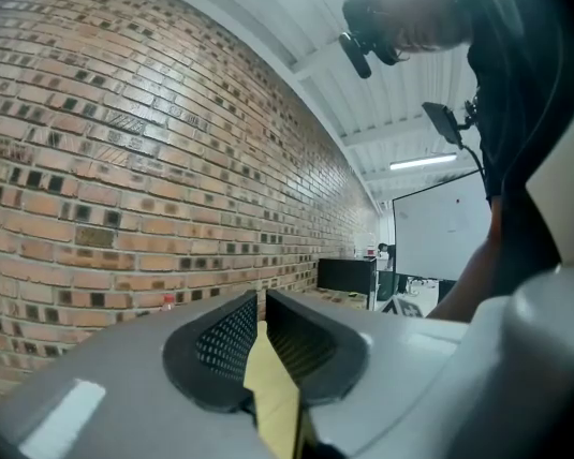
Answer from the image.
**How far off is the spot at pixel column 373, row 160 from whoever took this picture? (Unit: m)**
2.99 m

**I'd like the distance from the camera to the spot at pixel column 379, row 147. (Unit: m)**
2.54 m

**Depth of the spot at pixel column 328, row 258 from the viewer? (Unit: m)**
1.23 m

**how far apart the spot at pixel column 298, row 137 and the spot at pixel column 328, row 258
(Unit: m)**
0.94 m

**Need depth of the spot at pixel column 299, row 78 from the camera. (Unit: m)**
1.18 m

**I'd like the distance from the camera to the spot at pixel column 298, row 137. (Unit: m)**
1.10 m

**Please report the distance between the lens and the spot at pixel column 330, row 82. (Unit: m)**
1.37 m

